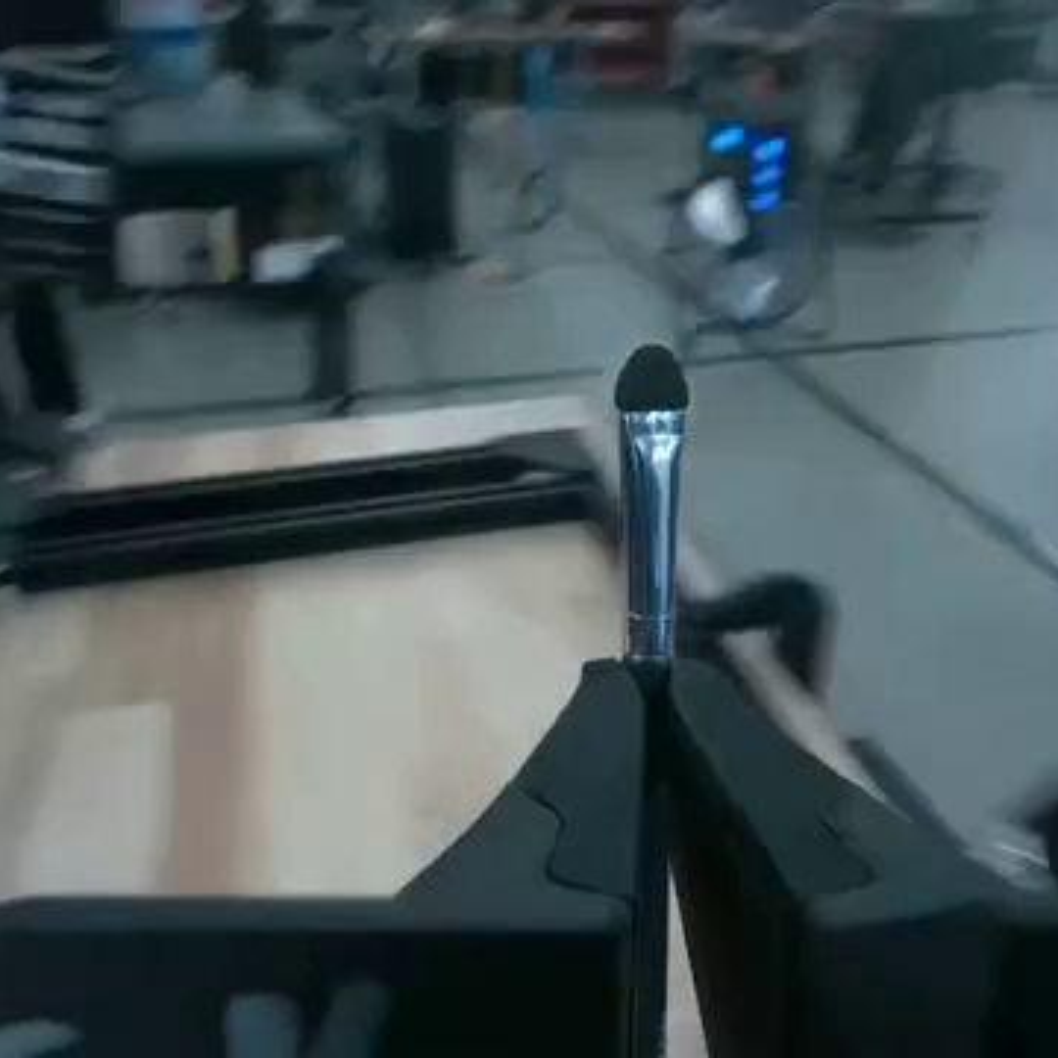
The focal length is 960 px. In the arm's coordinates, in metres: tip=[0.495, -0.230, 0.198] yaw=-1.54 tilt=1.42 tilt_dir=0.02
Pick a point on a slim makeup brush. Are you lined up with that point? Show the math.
Slim makeup brush: pixel (648, 530)
Spot straight below the gripper: (650, 695)
Offset right in the image ~ -0.003 m
Offset up in the image ~ 0.000 m
Image right, in the arm's axes = (cos(yaw), sin(yaw)) = (cos(-1.54), sin(-1.54)) = (0.031, -1.000)
Image up, in the arm's axes = (-sin(yaw), cos(yaw)) = (1.000, 0.031)
Move = offset right * image right + offset up * image up = -0.003 * (0.031, -1.000) + 0.000 * (1.000, 0.031) = (0.000, 0.003) m
Target = tip + move = (0.495, -0.230) + (0.000, 0.003) = (0.495, -0.227) m
Length of the move = sqrt(0.000**2 + 0.003**2) = 0.003 m
Lined up (within 0.02 m)? 0.003 < 0.02, so yes
